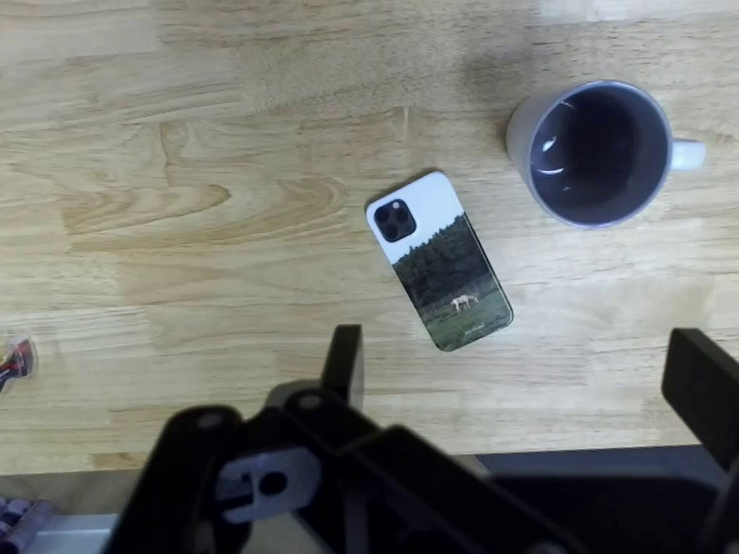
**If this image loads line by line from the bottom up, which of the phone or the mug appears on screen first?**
the phone

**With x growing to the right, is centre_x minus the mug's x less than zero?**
yes

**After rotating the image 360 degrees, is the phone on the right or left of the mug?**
left

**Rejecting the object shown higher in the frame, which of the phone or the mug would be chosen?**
the phone

